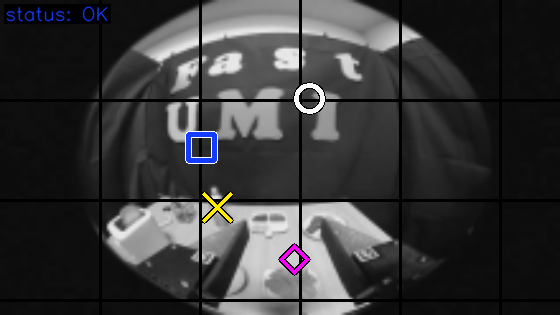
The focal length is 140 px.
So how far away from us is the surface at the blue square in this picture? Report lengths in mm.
740mm

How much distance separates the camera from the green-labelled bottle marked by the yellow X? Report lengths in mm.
479mm

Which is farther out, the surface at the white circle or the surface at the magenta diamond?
the surface at the white circle

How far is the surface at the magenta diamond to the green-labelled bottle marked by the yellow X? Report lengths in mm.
346mm

